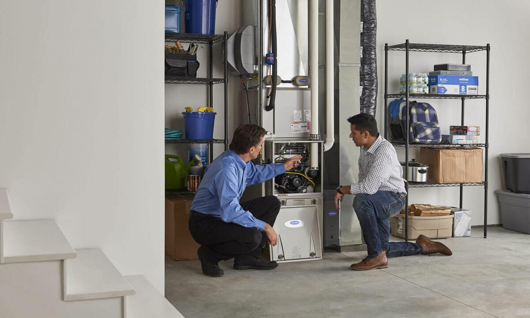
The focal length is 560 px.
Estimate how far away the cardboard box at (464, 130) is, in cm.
629.7
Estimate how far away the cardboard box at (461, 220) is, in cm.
634.0
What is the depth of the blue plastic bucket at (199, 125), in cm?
534.8
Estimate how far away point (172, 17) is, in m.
5.168
